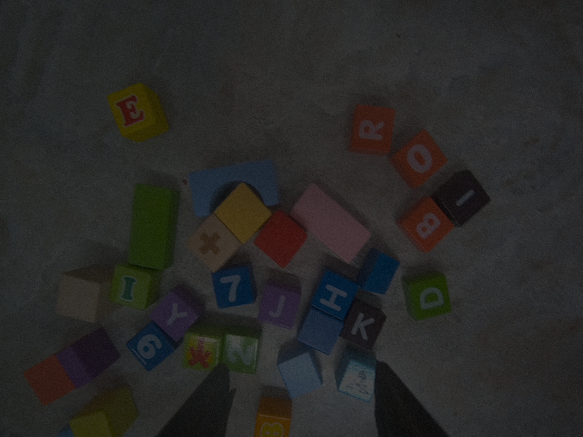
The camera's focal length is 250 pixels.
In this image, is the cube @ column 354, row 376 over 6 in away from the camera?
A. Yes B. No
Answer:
A.
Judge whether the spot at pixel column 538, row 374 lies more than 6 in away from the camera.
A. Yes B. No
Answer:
A.
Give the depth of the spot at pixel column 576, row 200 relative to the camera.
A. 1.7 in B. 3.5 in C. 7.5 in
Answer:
C.
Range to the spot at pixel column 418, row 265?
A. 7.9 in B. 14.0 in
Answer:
A.
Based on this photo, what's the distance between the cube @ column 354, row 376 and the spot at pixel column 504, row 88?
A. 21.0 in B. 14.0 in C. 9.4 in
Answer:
C.
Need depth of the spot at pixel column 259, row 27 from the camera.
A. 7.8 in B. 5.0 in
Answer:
A.
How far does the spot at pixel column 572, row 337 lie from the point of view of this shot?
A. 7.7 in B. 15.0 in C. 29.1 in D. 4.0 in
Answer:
A.
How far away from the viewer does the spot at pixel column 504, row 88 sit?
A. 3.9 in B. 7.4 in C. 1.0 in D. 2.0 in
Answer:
B.
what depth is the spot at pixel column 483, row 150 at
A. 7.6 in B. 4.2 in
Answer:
A.
